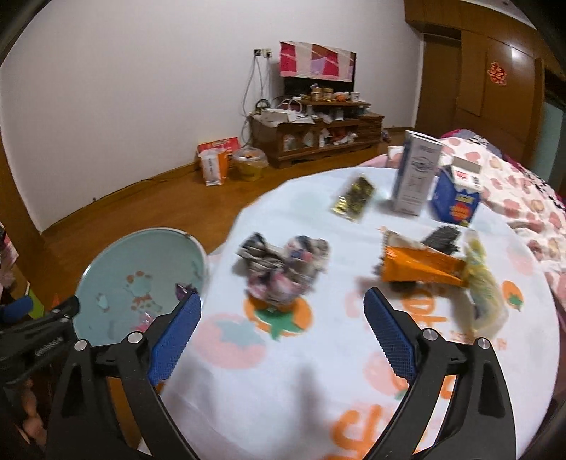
Along the viewing direction, how far away is the orange wrapper at (x=417, y=267)? Tell me briefly.

7.4 in or so.

Estimate the real-world distance between the white tablecloth at (x=318, y=389) and the point at (x=117, y=230). Answer in a sentence.

The distance is about 64.9 in.

Give me the range from the camera to the crumpled patterned wad at (x=283, y=265). Tell me briefly.

8.2 in, roughly.

Compute the depth of the black wrapper at (x=442, y=239) in camera coordinates. Tell me briefly.

Maybe 8.6 in.

depth from camera for the gold packet at (x=356, y=198)
Tell me briefly.

About 12.5 in from the camera.

Looking at this photo, what's the depth of the blue carton at (x=456, y=198)? Tell me briefly.

10.8 in or so.

Estimate the distance from the camera to the white tablecloth at (x=318, y=389). Tell me briefly.

Close to 5.5 in.

I'd like to know which is nearer the camera: the tall white carton at (x=416, y=177) or the point at (x=157, y=107). Answer in a sentence.

The tall white carton at (x=416, y=177) sits closer.

